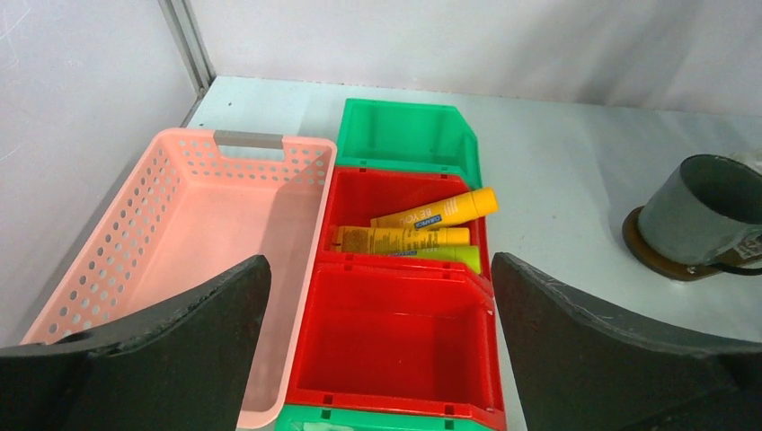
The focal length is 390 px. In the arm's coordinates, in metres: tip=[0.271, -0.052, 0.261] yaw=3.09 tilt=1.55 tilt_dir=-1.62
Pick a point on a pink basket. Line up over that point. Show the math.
Pink basket: at (210, 208)
Where the gripper would land: (374, 413)
Error right in the image ~ -0.206 m
Error up in the image ~ 0.229 m
Image right, in the arm's axes = (cos(yaw), sin(yaw)) = (cos(3.09), sin(3.09)) = (-0.999, 0.052)
Image up, in the arm's axes = (-sin(yaw), cos(yaw)) = (-0.052, -0.999)
Move = error right * image right + error up * image up = -0.206 * (-0.999, 0.052) + 0.229 * (-0.052, -0.999) = (0.194, -0.239) m
Goal = tip + move = (0.271, -0.052) + (0.194, -0.239) = (0.465, -0.291) m
Distance to move = sqrt(0.194**2 + (-0.239)**2) = 0.308 m
Lined up before moving (within 0.02 m)? 0.308 >= 0.02, so no
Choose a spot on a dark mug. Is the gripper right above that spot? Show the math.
Dark mug: at (699, 215)
Where the gripper would land: (374, 413)
Error right in the image ~ 0.307 m
Error up in the image ~ 0.151 m
Image right, in the arm's axes = (cos(yaw), sin(yaw)) = (cos(3.09), sin(3.09)) = (-0.999, 0.052)
Image up, in the arm's axes = (-sin(yaw), cos(yaw)) = (-0.052, -0.999)
Move = error right * image right + error up * image up = 0.307 * (-0.999, 0.052) + 0.151 * (-0.052, -0.999) = (-0.315, -0.135) m
Goal = tip + move = (0.271, -0.052) + (-0.315, -0.135) = (-0.044, -0.187) m
Distance to move = sqrt((-0.315)**2 + (-0.135)**2) = 0.343 m
Lined up (within 0.02 m)? 0.343 >= 0.02, so no
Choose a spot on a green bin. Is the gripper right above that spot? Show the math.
Green bin: at (398, 136)
Where the gripper would land: (374, 413)
Error right in the image ~ 0.028 m
Error up in the image ~ 0.337 m
Image right, in the arm's axes = (cos(yaw), sin(yaw)) = (cos(3.09), sin(3.09)) = (-0.999, 0.052)
Image up, in the arm's axes = (-sin(yaw), cos(yaw)) = (-0.052, -0.999)
Move = error right * image right + error up * image up = 0.028 * (-0.999, 0.052) + 0.337 * (-0.052, -0.999) = (-0.045, -0.335) m
Goal = tip + move = (0.271, -0.052) + (-0.045, -0.335) = (0.226, -0.387) m
Distance to move = sqrt((-0.045)**2 + (-0.335)**2) = 0.338 m
Lined up (within 0.02 m)? 0.338 >= 0.02, so no
